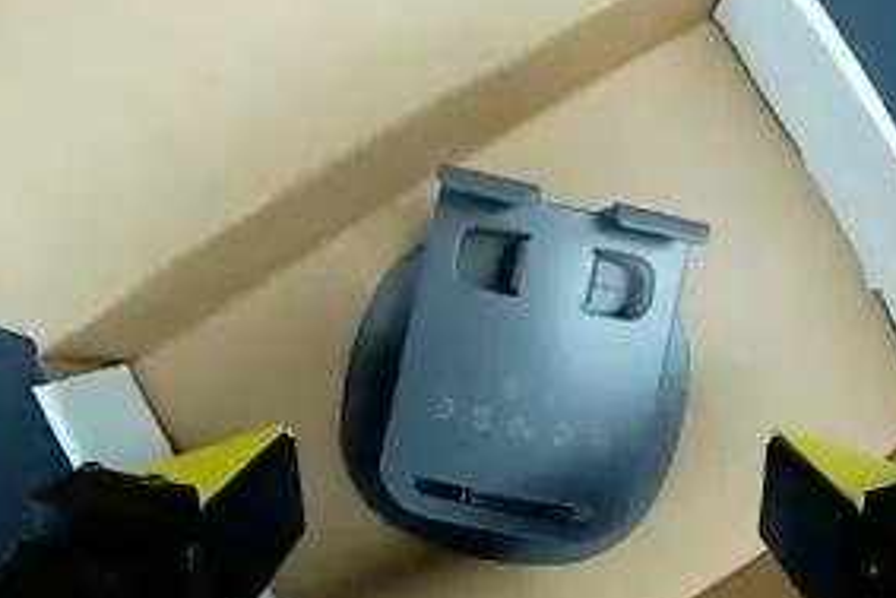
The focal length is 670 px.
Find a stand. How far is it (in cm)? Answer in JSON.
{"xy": [520, 374], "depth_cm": 13.9}
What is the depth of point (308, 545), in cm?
15.1
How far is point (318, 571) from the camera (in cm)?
15.0
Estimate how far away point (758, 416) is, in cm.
16.1
